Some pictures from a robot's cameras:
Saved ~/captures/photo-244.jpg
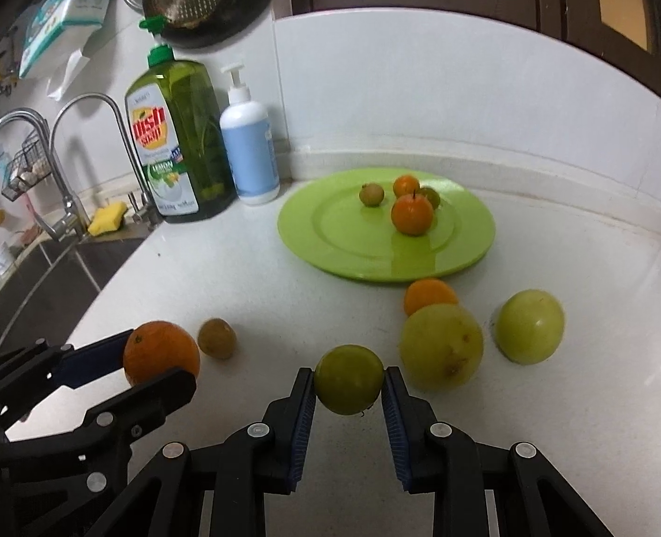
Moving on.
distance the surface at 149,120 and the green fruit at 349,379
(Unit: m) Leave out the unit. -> 0.35
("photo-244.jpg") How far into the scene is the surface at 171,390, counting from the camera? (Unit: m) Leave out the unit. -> 0.10
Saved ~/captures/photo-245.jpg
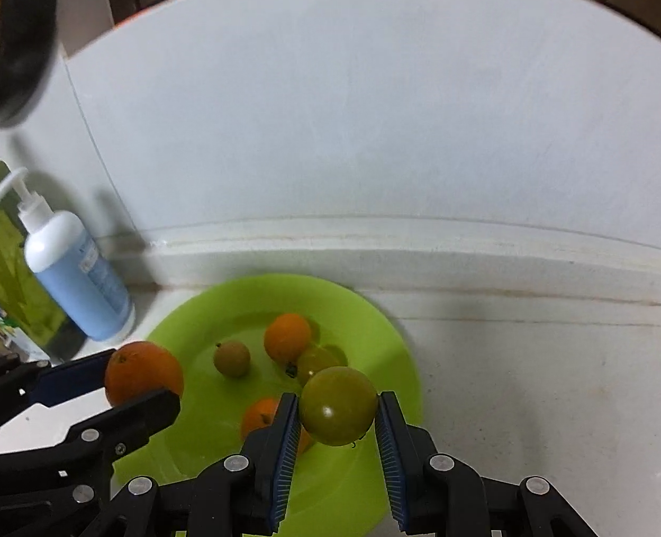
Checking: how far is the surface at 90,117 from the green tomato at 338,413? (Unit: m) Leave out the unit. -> 0.28
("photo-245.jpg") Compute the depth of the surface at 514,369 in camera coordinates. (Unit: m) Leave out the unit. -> 0.20
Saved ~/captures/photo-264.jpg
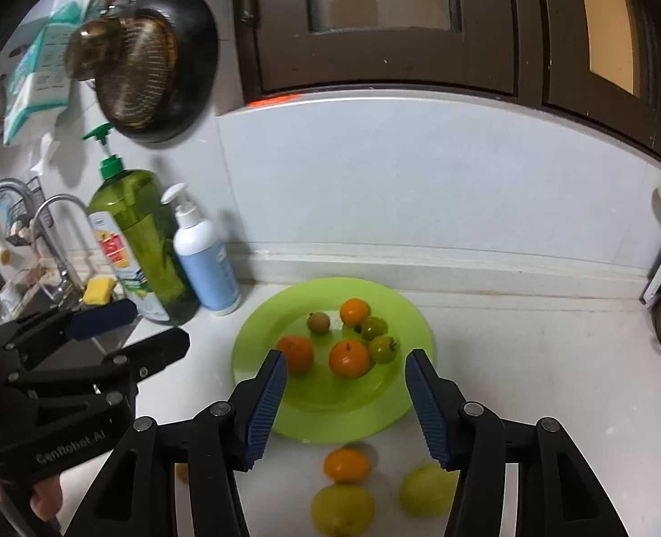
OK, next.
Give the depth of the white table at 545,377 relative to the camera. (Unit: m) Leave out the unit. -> 0.23
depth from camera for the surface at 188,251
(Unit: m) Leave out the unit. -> 0.30
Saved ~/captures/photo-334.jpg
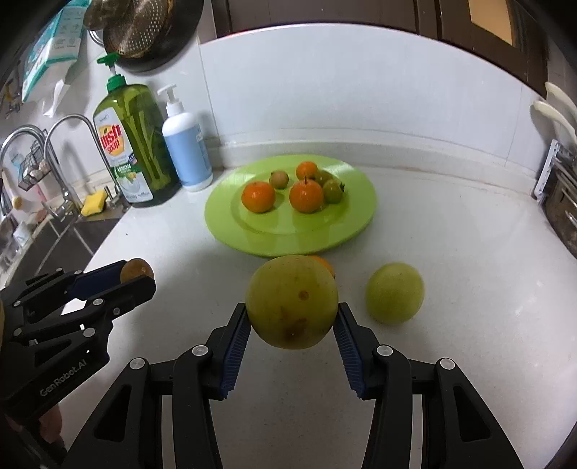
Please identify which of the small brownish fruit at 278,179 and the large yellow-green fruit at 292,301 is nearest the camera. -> large yellow-green fruit
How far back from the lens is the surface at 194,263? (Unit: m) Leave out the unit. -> 0.24
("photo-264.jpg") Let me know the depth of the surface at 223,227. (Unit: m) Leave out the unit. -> 0.39
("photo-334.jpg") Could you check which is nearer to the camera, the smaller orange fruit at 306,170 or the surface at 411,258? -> surface at 411,258
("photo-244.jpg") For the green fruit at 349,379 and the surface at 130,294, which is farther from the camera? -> surface at 130,294
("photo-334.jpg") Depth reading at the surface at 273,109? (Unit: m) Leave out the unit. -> 0.32
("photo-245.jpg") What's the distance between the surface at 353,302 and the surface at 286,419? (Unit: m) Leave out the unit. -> 0.15
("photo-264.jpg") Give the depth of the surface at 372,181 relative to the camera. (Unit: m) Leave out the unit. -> 0.31
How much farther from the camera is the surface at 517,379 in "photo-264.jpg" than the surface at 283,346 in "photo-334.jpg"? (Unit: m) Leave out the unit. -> 0.14
